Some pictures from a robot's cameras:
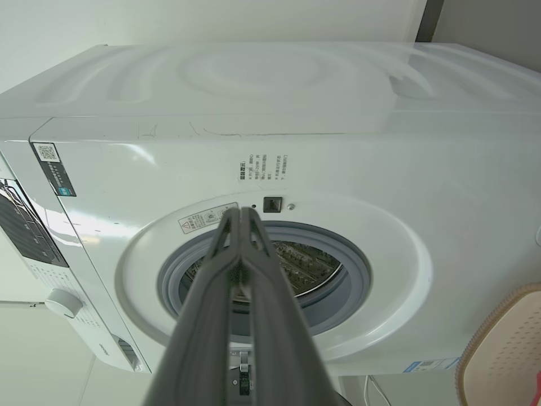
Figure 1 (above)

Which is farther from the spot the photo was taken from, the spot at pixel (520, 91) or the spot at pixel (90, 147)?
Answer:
That would be the spot at pixel (520, 91).
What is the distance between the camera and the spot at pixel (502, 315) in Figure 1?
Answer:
About 17.0 in.
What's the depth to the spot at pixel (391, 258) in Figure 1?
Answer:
Estimated at 16.9 in.
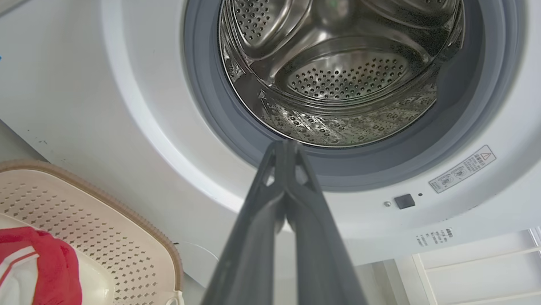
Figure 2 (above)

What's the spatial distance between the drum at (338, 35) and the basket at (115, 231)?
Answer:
Around 23.0 in, point to point.
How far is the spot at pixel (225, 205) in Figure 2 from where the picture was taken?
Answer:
It's roughly 17.4 in from the lens.
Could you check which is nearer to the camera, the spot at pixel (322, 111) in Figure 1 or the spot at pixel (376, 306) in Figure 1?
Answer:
The spot at pixel (322, 111) in Figure 1.
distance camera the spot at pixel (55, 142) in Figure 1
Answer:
About 9.6 in from the camera.
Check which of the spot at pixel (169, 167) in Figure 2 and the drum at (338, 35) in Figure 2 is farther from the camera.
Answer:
The drum at (338, 35) in Figure 2 is more distant.
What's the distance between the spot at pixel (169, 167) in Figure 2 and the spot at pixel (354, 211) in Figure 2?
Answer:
~10.9 in
